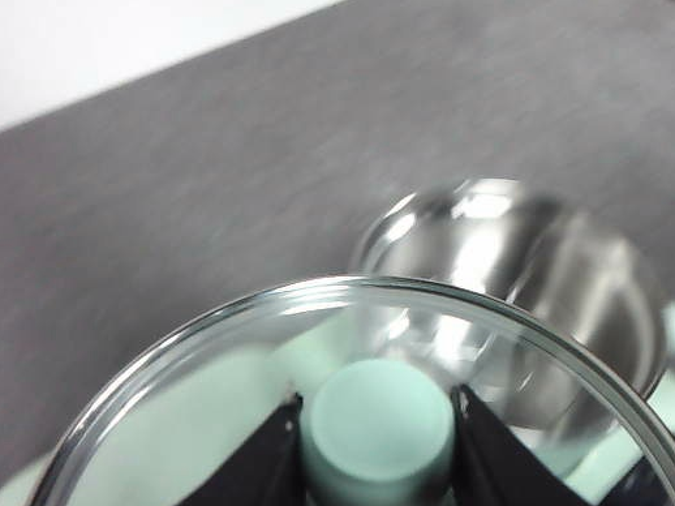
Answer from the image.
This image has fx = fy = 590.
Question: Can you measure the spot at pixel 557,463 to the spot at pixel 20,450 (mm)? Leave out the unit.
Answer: 339

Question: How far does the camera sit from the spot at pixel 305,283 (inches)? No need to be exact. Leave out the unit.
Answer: 7

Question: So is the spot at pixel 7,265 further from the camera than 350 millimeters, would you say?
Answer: Yes

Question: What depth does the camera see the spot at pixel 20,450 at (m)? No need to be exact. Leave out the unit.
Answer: 0.38

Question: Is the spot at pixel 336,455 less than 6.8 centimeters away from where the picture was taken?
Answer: No

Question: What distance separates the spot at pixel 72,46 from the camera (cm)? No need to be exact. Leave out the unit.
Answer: 56

